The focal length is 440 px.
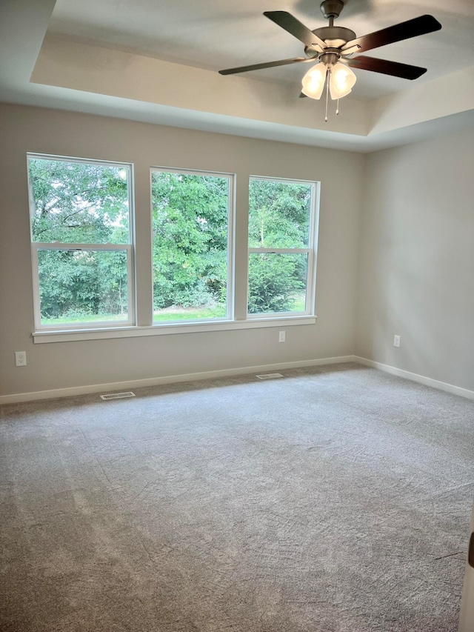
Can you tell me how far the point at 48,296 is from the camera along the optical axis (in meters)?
3.78

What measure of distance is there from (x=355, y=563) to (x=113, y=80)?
3.36m

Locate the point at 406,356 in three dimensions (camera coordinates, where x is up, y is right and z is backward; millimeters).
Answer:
(-431, 1800, -4625)

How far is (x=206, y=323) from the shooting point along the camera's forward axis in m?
4.42

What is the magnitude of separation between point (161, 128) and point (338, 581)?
372cm

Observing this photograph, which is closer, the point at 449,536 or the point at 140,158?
the point at 449,536

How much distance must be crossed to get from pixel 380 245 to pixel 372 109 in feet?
4.71

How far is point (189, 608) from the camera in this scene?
1599 millimetres

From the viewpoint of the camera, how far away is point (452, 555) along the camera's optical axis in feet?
6.25

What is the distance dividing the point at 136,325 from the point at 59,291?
0.74 m

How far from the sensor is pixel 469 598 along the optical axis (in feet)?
1.77

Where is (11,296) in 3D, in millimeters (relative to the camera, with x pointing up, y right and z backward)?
(158, -1851, -3584)

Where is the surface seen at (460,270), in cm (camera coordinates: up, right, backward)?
(42, 207, -405)

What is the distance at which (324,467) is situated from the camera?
8.71ft

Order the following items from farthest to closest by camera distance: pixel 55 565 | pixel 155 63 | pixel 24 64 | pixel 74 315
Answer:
pixel 74 315 > pixel 155 63 > pixel 24 64 > pixel 55 565

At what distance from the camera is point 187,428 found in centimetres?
320

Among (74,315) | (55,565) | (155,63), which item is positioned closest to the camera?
(55,565)

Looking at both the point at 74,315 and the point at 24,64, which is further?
the point at 74,315

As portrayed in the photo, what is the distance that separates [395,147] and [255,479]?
3816 millimetres

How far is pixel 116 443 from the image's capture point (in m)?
2.93

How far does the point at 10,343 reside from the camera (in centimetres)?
362

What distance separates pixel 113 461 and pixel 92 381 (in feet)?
4.71

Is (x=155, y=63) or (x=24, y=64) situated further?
(x=155, y=63)
